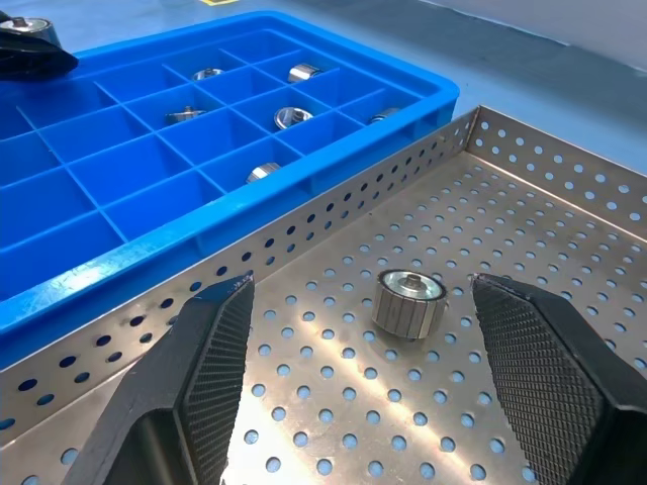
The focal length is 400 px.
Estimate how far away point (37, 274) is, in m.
0.21
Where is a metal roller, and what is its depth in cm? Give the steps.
Position in the image: (409, 298)
Endpoints: (376, 298), (442, 310)
Size in pixels = sqrt((442 - 376)**2 + (310 - 298)**2) = 67 px
Physical size ~ 3.5 cm
Distance = focal length * physical size / size in pixels = 400 * 3.5 / 67 = 20.9 cm
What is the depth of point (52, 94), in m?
0.31
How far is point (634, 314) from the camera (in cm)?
24.3
